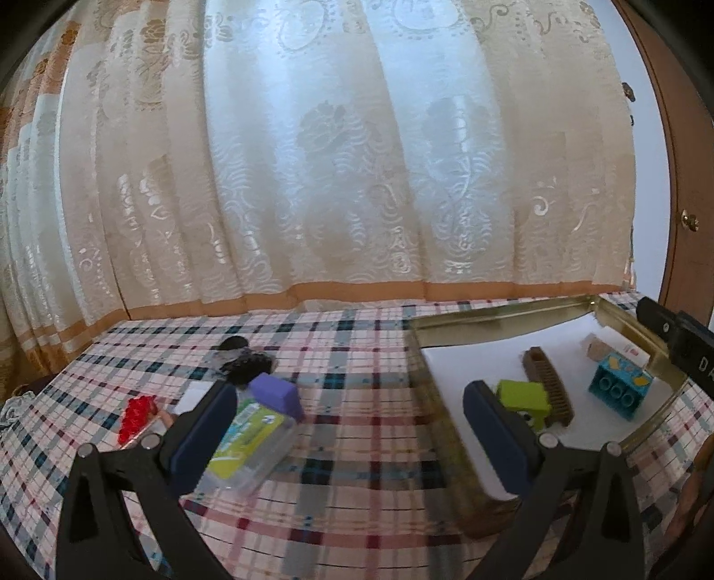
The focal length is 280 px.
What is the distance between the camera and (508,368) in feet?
0.77

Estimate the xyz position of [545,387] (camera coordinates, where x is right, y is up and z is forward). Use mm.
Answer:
(169, -71, 184)

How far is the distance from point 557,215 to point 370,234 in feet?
0.99

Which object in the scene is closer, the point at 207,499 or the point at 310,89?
the point at 207,499

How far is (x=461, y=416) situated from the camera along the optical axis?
7.62 inches

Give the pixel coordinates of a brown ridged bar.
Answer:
(549,387)

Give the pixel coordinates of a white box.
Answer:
(625,353)

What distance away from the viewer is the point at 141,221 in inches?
14.34

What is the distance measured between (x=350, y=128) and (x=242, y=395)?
335mm

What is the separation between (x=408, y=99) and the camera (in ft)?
0.90

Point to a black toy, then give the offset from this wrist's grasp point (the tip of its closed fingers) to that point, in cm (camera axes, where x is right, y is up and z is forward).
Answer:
(246, 366), offset (-9.9, -2.4, 11.4)

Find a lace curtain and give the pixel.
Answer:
(335,156)

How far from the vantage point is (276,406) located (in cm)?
20.0

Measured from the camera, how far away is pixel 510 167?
0.30 metres

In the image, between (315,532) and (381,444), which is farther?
(381,444)

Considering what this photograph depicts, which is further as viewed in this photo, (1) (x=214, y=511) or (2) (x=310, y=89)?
(2) (x=310, y=89)

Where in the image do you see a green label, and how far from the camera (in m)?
[250, 440], 0.169 m

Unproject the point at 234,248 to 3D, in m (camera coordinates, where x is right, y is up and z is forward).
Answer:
(-0.171, 0.085, 0.376)

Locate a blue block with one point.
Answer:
(620,391)

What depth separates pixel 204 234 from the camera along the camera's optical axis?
1.211 ft

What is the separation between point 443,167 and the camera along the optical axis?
0.31m

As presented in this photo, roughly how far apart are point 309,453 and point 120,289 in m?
0.54

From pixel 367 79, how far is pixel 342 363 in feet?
1.16
